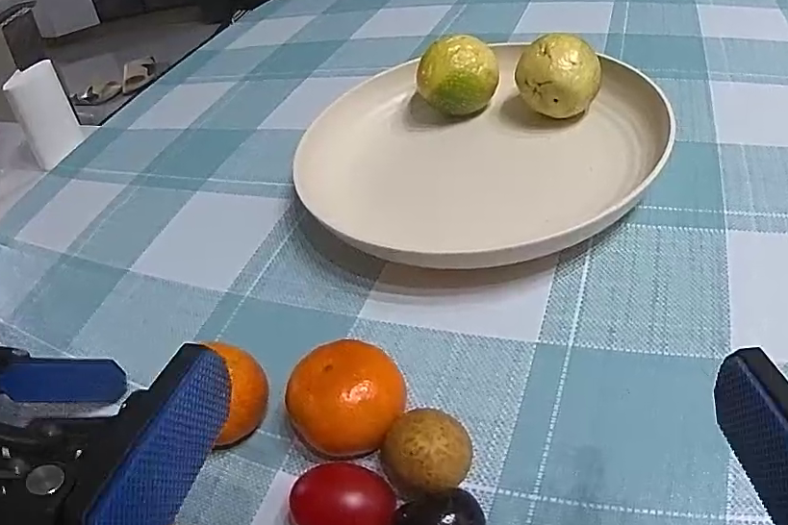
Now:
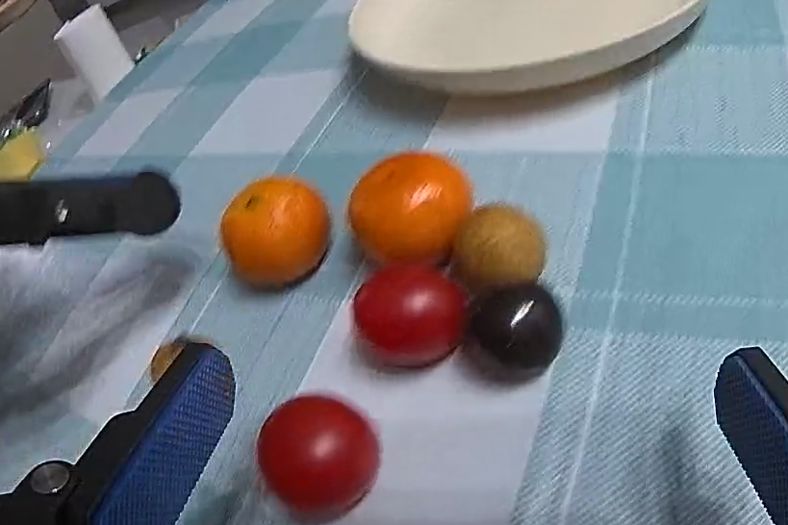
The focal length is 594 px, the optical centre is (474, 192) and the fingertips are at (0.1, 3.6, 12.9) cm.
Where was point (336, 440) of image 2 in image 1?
out of view
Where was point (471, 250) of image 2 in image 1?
[403, 455]
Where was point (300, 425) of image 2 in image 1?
out of view
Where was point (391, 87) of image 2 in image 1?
[332, 240]
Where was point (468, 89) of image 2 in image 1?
[407, 262]
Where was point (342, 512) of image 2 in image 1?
out of view
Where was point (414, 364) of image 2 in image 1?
out of view
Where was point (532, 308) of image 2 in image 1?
[457, 515]
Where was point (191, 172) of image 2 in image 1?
[132, 293]
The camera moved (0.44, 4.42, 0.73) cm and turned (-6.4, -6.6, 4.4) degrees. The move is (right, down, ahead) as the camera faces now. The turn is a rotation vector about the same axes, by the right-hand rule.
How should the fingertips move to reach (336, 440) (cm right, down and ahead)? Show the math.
Same point in image 1: out of view, so can't triangulate
Depth: about 12.9 cm
Right of the camera: about -3.3 cm
Down from the camera: about 5.9 cm
Offset = (right, down, depth) - fingertips = (-3.3, 5.9, 12.9) - (0.1, 3.6, 12.9) = (-3.4, 2.3, 0.0) cm
Between the fingers? no
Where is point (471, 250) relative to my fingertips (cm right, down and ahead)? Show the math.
Same point in image 1: (403, 455)
Lens distortion: too large to triangulate
Depth: about 16.4 cm
Right of the camera = (x - centre x) * depth / focal length = (471 - 474) * 16.4 / 594 = -0.1 cm
Down from the camera = (y - centre y) * depth / focal length = (250 - 192) * 16.4 / 594 = 1.6 cm
Offset = (right, down, depth) - fingertips = (-0.1, 1.6, 16.4) - (0.1, 3.6, 12.9) = (-0.2, -2.0, 3.5) cm
Between the fingers? no
